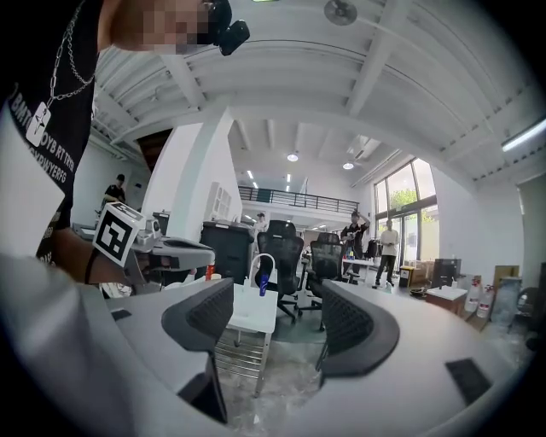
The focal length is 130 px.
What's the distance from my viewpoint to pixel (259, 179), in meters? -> Around 7.931 meters.
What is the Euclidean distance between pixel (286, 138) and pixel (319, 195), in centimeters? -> It comes to 378.7 centimeters.
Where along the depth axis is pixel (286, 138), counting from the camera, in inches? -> I'd estimate 258.1 inches.
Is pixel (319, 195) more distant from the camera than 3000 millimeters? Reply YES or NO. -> YES
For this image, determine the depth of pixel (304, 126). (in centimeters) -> 528.5 centimeters, roughly.
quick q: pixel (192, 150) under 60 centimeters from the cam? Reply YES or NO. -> NO
